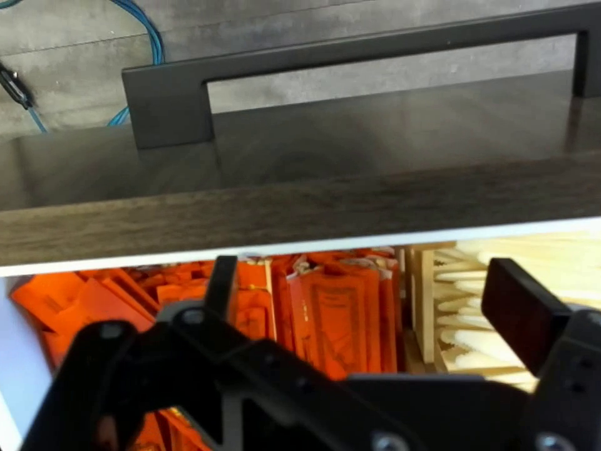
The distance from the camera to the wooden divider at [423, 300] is 21.3 cm.
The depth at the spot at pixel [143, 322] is 21.8 cm.
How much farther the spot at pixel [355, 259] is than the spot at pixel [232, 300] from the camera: 9.7 cm.
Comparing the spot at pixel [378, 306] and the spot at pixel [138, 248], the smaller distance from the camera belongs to the spot at pixel [138, 248].
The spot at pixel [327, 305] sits 22.9 cm from the camera.
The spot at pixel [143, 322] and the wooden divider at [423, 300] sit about 13.3 cm from each other.
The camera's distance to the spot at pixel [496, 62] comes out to 91.0 cm.
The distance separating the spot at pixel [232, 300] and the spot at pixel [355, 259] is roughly 10.8 cm.
